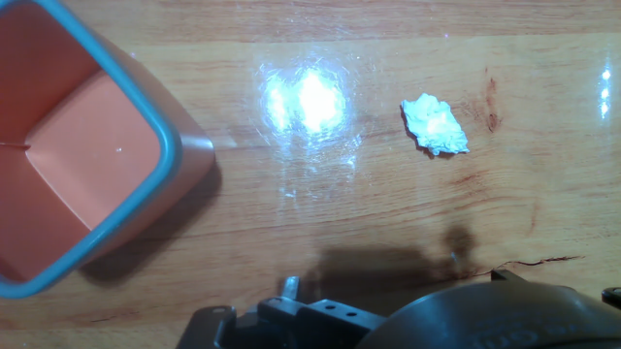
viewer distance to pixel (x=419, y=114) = 16.1 inches.
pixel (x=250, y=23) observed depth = 16.6 inches.
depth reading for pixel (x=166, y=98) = 14.9 inches.
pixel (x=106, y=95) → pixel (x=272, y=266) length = 8.9 inches.
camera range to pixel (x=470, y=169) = 16.7 inches.
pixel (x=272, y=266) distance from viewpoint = 16.8 inches.
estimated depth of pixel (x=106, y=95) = 16.5 inches.
